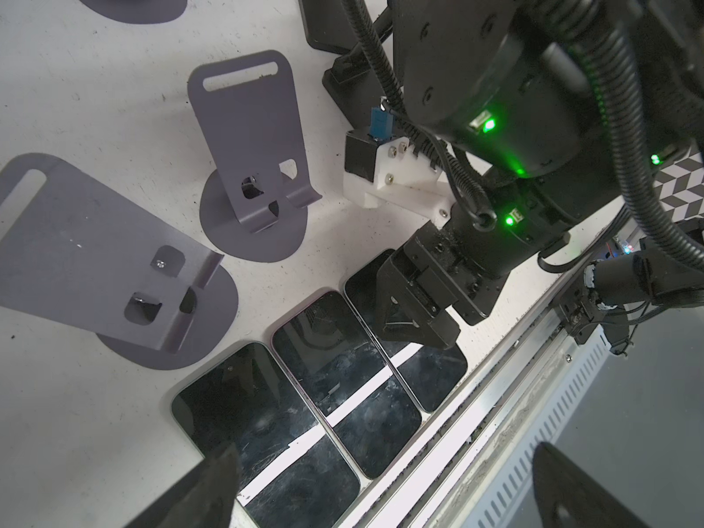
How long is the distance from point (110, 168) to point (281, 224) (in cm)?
12.5

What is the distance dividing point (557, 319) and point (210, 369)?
0.41m

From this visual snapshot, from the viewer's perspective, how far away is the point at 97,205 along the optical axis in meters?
0.15

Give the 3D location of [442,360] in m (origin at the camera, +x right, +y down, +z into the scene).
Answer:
(0.095, 0.094, 0.295)

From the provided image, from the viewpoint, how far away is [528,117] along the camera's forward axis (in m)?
0.10

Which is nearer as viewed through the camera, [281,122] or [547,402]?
[281,122]

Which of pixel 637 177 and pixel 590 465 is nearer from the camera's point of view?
pixel 637 177

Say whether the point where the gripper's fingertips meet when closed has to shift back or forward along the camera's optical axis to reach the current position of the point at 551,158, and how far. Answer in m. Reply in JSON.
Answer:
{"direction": "forward", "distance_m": 0.021}

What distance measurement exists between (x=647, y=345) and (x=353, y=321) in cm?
51.3

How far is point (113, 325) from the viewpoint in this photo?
152 millimetres

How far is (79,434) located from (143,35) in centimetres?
28.5

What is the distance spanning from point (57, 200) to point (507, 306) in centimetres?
39.0

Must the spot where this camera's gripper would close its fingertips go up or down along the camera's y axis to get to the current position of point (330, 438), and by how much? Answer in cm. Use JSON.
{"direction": "down", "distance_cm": 8.0}

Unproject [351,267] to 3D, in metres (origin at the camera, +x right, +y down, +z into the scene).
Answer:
(0.002, 0.005, 0.286)

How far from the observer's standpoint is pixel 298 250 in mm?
273

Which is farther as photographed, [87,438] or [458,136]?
[87,438]

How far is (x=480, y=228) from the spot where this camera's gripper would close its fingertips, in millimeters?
118

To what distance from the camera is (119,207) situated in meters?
0.15

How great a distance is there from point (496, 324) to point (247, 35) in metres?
0.39

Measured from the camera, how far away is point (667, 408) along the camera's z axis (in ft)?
1.39

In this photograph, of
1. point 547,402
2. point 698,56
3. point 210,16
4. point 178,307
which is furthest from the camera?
point 547,402

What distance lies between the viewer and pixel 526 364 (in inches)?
13.25

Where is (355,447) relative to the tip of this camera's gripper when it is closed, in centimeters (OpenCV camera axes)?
(-0.4, 9.1, 15.3)

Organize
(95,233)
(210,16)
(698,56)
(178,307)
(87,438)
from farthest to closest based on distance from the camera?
1. (210,16)
2. (87,438)
3. (178,307)
4. (95,233)
5. (698,56)

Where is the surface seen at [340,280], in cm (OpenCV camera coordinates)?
(-0.8, 1.6, 27.9)

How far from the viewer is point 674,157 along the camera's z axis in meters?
0.11

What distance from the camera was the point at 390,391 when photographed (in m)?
0.27
